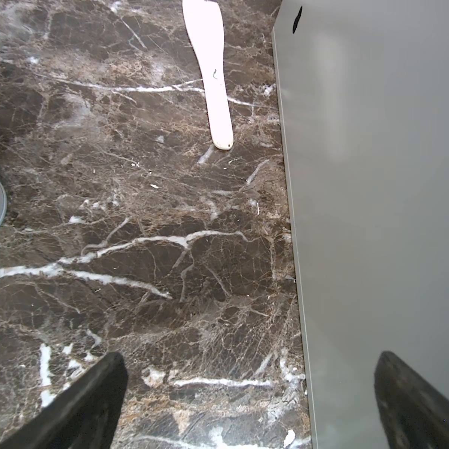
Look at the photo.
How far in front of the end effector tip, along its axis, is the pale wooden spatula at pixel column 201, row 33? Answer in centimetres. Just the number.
32.2
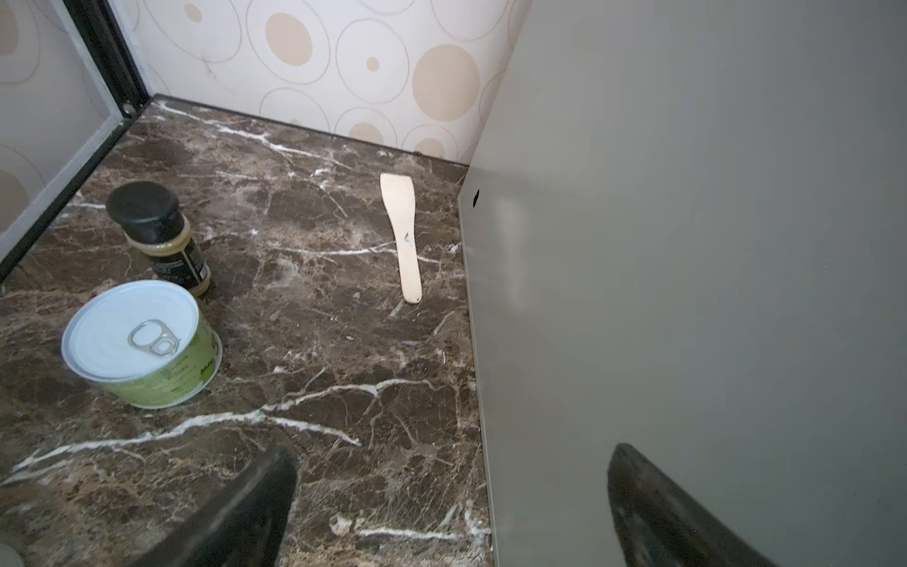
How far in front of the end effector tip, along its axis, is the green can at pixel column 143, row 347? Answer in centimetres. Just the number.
12.3
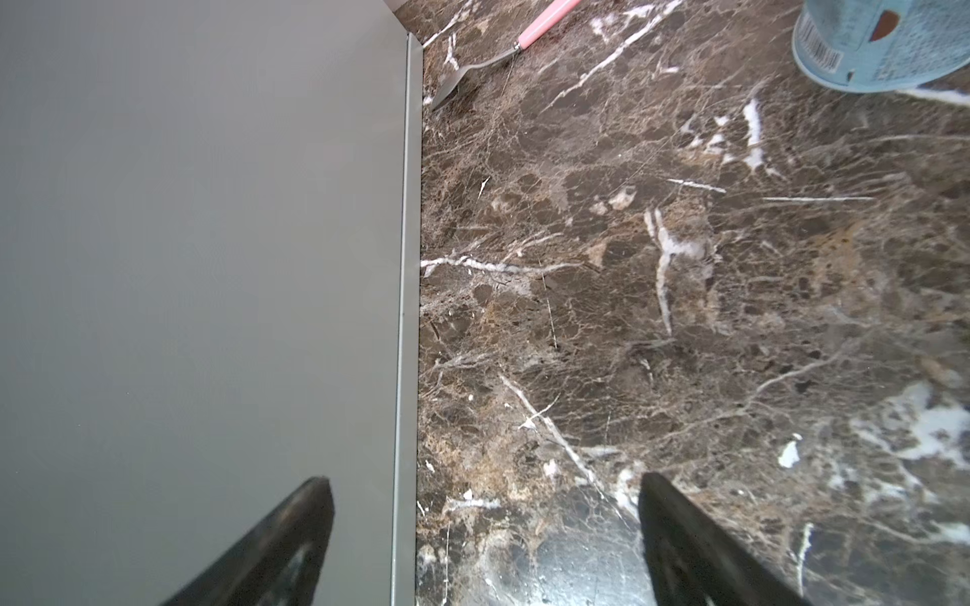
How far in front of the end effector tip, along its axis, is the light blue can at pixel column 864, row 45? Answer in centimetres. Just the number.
11.5
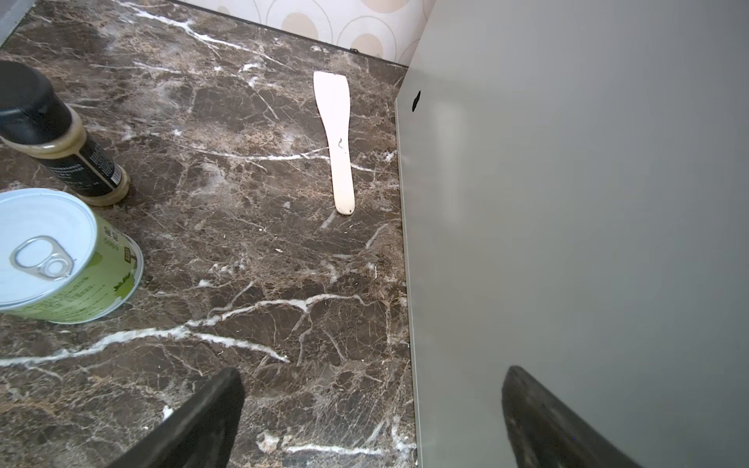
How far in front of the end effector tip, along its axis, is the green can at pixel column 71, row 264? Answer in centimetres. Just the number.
8.2
